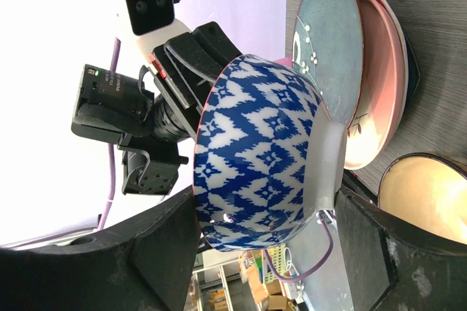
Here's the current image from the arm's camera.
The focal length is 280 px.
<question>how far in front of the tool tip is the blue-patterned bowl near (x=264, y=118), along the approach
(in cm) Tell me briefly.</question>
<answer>Estimated 0.6cm.</answer>
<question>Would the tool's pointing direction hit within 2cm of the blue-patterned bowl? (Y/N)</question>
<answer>N</answer>
